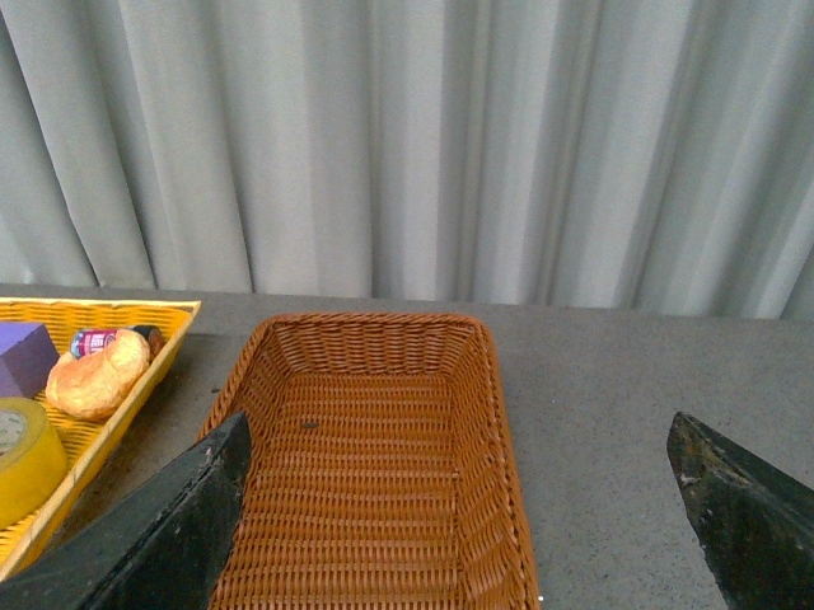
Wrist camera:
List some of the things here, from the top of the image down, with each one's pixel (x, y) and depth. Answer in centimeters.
- white curtain: [654, 155]; 59.8 cm
- purple box: [28, 353]; 50.1 cm
- orange plush toy: [90, 386]; 45.7 cm
- yellow plastic basket: [88, 445]; 45.3 cm
- yellow tape roll: [33, 459]; 39.1 cm
- brown wicker basket: [382, 474]; 42.1 cm

